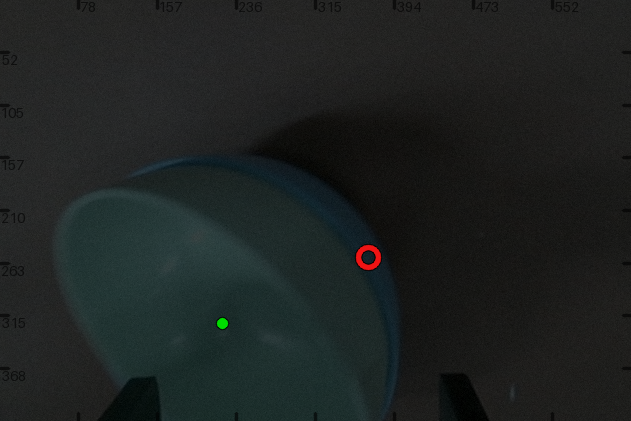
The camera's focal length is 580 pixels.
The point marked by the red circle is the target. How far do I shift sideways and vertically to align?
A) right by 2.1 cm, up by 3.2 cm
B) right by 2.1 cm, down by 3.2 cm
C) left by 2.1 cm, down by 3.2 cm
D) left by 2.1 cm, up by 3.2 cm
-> A
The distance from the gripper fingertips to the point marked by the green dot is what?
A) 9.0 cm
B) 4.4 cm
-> A
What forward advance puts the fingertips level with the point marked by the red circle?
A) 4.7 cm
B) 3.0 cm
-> B
